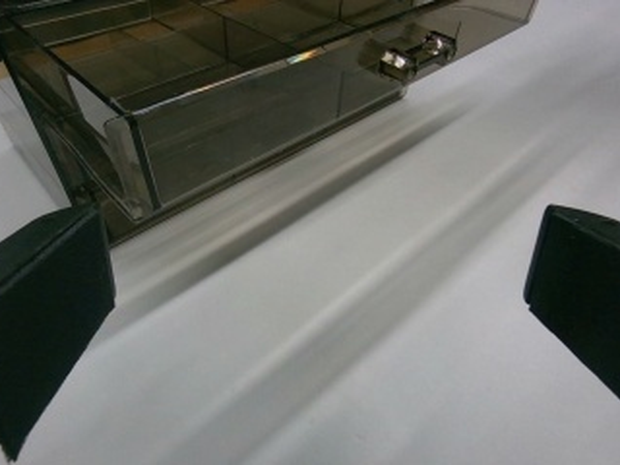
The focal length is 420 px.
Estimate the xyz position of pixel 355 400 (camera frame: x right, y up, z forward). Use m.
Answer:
(0.016, -0.058, 0.147)

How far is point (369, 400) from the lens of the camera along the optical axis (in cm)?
14.7

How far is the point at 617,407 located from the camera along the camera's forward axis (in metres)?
0.15

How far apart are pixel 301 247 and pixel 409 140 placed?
0.392ft

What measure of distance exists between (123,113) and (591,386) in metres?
0.18

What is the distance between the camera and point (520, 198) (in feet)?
0.76

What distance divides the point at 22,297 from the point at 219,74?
157 millimetres

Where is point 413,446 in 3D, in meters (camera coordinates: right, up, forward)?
(0.033, -0.069, 0.137)

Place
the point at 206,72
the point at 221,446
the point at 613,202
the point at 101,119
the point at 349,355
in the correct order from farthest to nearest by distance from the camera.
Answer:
1. the point at 613,202
2. the point at 206,72
3. the point at 349,355
4. the point at 221,446
5. the point at 101,119

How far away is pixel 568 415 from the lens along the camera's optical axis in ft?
0.48

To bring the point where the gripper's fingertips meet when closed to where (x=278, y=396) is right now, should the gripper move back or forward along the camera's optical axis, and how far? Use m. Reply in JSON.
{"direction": "forward", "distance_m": 0.039}

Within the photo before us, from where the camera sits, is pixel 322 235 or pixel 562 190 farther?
pixel 562 190

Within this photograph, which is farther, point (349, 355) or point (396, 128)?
point (396, 128)

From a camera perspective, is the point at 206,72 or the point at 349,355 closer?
the point at 349,355

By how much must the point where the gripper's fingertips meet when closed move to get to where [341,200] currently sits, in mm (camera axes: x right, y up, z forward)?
(18, 13, 119)

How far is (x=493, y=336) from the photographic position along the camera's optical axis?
0.17m

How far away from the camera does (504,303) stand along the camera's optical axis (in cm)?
18.0

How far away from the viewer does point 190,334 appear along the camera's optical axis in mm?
164

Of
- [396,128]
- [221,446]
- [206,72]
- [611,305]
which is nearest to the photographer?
[611,305]

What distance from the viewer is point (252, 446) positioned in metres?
0.13

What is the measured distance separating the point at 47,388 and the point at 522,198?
0.766ft

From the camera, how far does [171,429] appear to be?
13.7cm

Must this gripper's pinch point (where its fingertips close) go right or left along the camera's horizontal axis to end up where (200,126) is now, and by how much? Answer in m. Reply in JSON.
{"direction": "left", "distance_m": 0.028}

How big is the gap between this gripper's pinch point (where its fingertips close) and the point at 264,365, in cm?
7.4

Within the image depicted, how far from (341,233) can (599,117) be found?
0.734 feet

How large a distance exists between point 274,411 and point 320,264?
71 mm

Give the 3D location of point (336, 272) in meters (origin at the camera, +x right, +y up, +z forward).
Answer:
(0.011, -0.018, 0.190)
